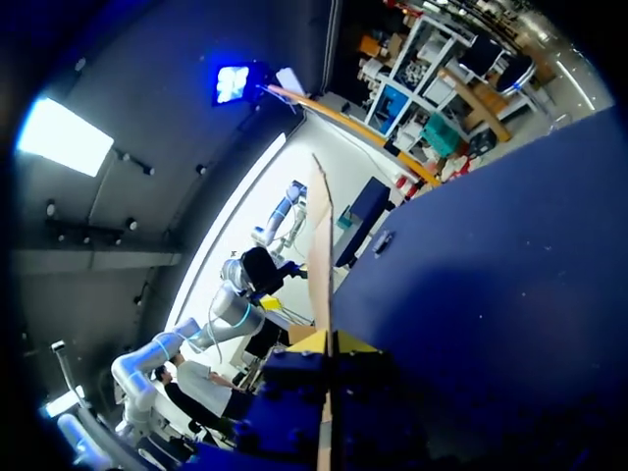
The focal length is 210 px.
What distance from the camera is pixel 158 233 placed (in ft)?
8.23

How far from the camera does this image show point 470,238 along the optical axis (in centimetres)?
24.0

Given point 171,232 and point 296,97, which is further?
point 171,232

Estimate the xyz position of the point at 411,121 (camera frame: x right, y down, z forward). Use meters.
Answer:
(1.074, -1.681, 2.098)

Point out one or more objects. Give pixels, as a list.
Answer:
- flat box [321, 257]

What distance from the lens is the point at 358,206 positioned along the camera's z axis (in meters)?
1.41

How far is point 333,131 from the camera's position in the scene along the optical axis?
3.28m

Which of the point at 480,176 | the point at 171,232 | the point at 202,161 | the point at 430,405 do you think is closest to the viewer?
the point at 430,405

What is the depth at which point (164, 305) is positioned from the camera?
9.857 ft

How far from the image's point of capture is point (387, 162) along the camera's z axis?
130.15 inches

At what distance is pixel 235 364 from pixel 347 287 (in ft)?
11.65

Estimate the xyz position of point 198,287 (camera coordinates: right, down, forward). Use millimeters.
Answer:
(-2342, 654, 3155)

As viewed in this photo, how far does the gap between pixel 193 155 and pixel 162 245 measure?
1549 millimetres

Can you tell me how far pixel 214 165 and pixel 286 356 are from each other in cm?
377.3

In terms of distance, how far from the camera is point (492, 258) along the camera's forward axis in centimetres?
18.0

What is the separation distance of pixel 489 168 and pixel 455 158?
94.81 inches

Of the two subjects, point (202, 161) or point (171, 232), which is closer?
point (202, 161)

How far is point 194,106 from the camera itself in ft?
5.32
